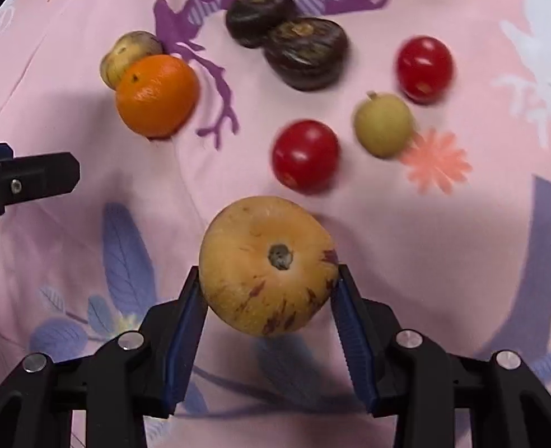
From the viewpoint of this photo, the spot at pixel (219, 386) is 142 mm away.
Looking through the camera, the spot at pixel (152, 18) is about 202 mm away.
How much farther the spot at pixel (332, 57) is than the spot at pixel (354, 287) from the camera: 42 mm.
